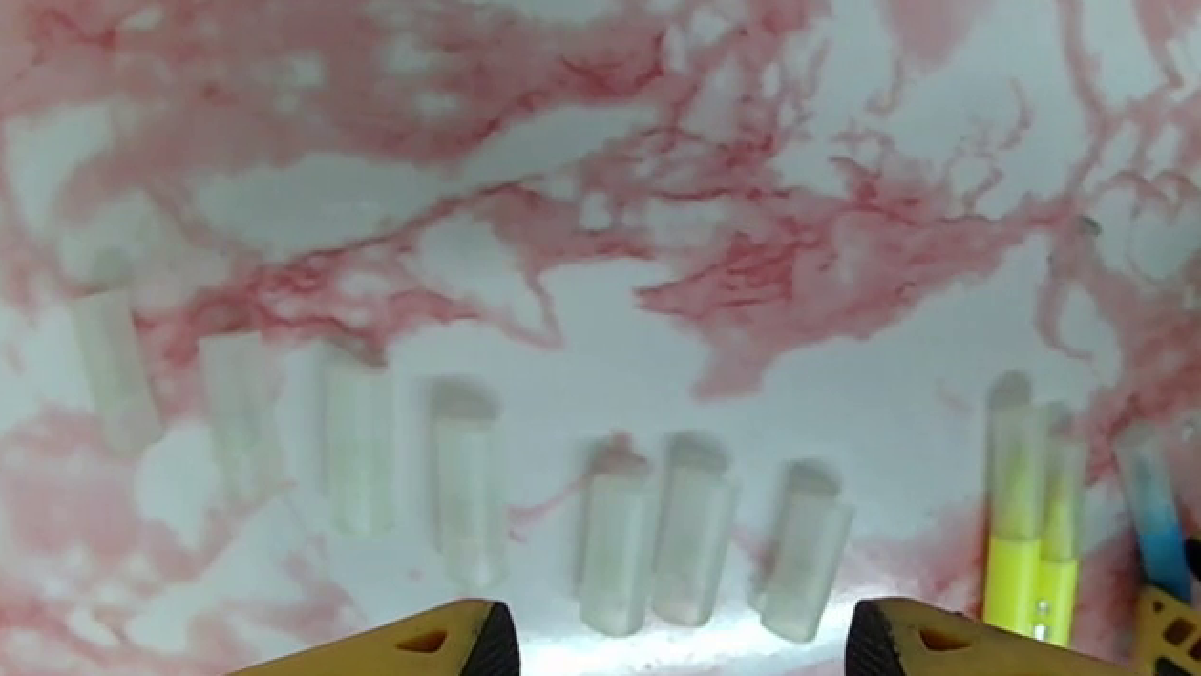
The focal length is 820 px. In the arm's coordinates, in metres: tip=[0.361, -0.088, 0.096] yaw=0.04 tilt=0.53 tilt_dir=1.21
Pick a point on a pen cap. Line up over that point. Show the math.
Pen cap: at (617, 516)
Spot straight below the gripper: (603, 458)
Offset right in the image ~ 0.002 m
Offset up in the image ~ -0.014 m
Image right, in the arm's axes = (cos(yaw), sin(yaw)) = (cos(0.04), sin(0.04)) = (0.999, 0.040)
Image up, in the arm's axes = (-sin(yaw), cos(yaw)) = (-0.040, 0.999)
Move = offset right * image right + offset up * image up = 0.002 * (0.999, 0.040) + (-0.014) * (-0.040, 0.999) = (0.003, -0.014) m
Target = tip + move = (0.361, -0.088) + (0.003, -0.014) = (0.364, -0.102) m
Distance to move = sqrt(0.003**2 + (-0.014)**2) = 0.014 m
Lined up before the move (within 0.02 m)? 0.014 < 0.02, so yes
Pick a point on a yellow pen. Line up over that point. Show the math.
Yellow pen: at (1070, 453)
Spot straight below the gripper: (603, 458)
Offset right in the image ~ 0.129 m
Offset up in the image ~ -0.010 m
Image right, in the arm's axes = (cos(yaw), sin(yaw)) = (cos(0.04), sin(0.04)) = (0.999, 0.040)
Image up, in the arm's axes = (-sin(yaw), cos(yaw)) = (-0.040, 0.999)
Move = offset right * image right + offset up * image up = 0.129 * (0.999, 0.040) + (-0.010) * (-0.040, 0.999) = (0.129, -0.005) m
Target = tip + move = (0.361, -0.088) + (0.129, -0.005) = (0.490, -0.093) m
Distance to move = sqrt(0.129**2 + (-0.005)**2) = 0.129 m
Lined up before the move (within 0.02 m)? 0.129 >= 0.02, so no
